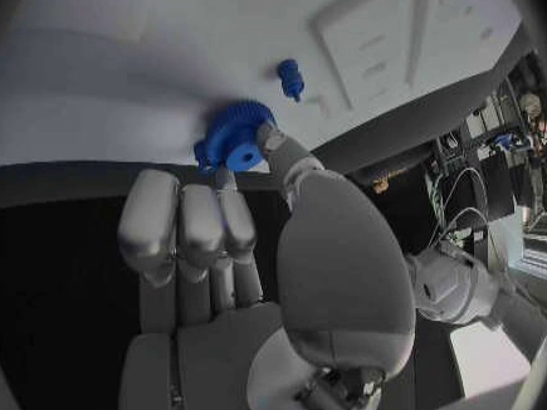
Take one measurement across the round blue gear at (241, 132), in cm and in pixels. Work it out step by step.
True span ≈ 5.5 cm
Edge pixels: (218, 166), (262, 103)
Span in pixels = √((262 − 218)² + (166 − 103)²) = 77 px
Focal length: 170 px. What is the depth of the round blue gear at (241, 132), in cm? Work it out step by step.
Depth = focal length × true span ÷ span in pixels = 170 × 5.5 ÷ 77 = 12.1 cm
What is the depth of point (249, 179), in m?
0.328
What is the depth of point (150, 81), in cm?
7.0
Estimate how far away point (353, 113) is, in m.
0.165
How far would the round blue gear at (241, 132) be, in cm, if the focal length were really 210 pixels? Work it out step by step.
Depth = focal length × true span ÷ span in pixels = 210 × 5.5 ÷ 77 = 15.0 cm
